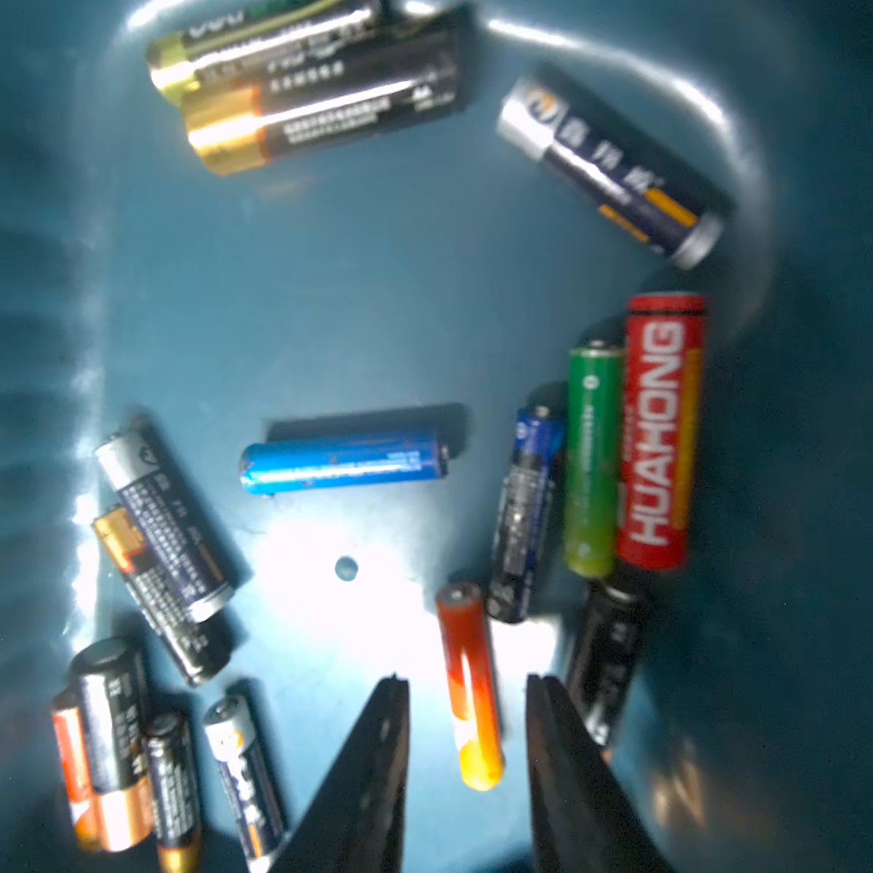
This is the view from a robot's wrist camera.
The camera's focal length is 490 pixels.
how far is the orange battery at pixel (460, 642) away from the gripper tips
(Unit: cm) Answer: roughly 1.3 centimeters
